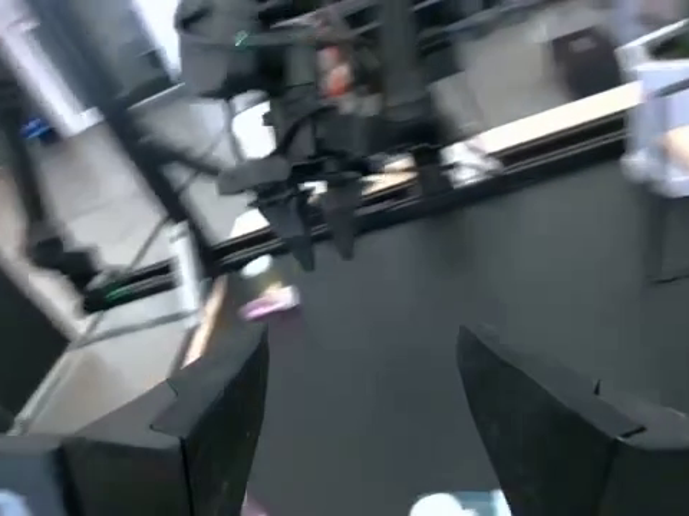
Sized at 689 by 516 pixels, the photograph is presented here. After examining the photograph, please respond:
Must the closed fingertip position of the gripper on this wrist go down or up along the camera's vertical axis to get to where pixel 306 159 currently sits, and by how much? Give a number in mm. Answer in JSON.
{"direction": "up", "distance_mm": 102}

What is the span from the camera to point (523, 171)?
0.62 metres

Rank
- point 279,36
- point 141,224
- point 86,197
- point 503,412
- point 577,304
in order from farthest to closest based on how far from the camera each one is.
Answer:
point 86,197
point 141,224
point 577,304
point 279,36
point 503,412

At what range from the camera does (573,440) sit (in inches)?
2.64

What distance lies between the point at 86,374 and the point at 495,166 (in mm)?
2231

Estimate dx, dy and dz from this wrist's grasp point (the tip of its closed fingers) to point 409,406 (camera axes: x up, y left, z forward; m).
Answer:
(-0.114, -0.054, 0.308)

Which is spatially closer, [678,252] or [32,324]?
[678,252]

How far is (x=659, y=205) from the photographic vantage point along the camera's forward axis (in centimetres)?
50.3

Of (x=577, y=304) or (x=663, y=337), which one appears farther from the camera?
(x=577, y=304)

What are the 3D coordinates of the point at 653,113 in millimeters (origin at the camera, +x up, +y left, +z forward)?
(142, -303, 470)

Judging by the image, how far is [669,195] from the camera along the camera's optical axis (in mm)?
509

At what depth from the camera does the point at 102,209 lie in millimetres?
3900

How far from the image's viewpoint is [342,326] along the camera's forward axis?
1.751 feet

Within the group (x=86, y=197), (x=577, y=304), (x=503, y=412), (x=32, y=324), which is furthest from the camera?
(x=86, y=197)

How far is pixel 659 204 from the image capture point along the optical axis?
0.51m

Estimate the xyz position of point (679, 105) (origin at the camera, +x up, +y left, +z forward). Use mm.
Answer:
(143, -312, 448)

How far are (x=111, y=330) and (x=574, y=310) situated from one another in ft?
8.19

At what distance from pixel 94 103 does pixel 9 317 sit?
2.04 m

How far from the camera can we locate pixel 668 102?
0.46 m

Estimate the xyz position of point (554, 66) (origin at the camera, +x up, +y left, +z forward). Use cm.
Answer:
(106.2, -115.9, 262.8)

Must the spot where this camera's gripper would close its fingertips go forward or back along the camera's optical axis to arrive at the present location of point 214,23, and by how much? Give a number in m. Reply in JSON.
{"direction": "forward", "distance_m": 0.221}

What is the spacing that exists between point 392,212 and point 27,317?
7.395 feet

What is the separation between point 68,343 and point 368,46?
8.013 ft

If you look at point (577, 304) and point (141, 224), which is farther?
point (141, 224)

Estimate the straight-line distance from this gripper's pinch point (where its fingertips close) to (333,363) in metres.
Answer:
0.39

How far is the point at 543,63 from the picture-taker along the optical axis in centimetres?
295.4

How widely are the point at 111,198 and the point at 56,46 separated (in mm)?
3952
